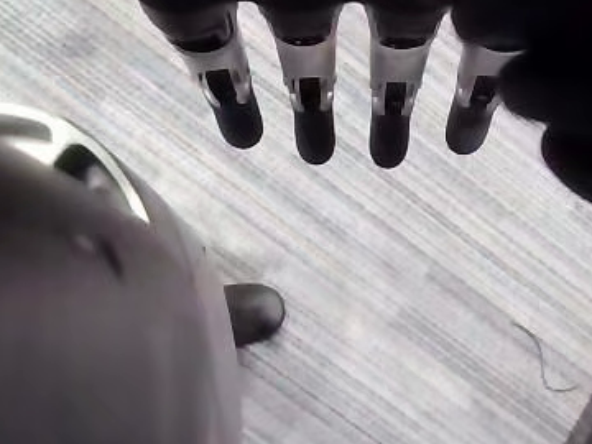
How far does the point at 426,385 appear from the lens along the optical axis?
53.4 cm

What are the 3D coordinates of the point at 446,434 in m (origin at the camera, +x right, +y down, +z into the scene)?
(0.168, 0.239, 0.523)

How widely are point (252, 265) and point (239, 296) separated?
6.9 cm

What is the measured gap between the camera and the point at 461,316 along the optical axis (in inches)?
21.59

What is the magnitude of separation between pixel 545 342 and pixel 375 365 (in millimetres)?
207

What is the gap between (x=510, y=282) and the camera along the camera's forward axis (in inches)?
21.93

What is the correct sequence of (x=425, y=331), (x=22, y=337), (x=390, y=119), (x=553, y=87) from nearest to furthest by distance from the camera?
(x=553, y=87) → (x=22, y=337) → (x=390, y=119) → (x=425, y=331)

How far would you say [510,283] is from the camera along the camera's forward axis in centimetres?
55.7

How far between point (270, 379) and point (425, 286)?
20.0cm

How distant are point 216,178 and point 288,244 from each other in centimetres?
10.4

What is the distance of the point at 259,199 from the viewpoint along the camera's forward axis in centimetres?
56.1

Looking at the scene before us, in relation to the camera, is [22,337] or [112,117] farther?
[112,117]

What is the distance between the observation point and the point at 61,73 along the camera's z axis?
57.4 centimetres

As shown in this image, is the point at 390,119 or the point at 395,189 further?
the point at 395,189

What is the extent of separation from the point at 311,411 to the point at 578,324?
33.3cm

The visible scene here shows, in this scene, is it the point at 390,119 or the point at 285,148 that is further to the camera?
the point at 285,148

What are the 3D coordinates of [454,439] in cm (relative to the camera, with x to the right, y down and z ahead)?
(17.8, 24.5, 52.2)

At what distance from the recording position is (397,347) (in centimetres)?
54.0

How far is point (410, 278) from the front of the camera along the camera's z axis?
0.554m

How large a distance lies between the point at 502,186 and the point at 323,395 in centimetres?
32.2

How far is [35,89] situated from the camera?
57.0cm

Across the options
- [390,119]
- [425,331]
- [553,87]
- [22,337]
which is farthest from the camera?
[425,331]

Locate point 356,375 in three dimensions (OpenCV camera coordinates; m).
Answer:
(0.066, 0.170, 0.534)
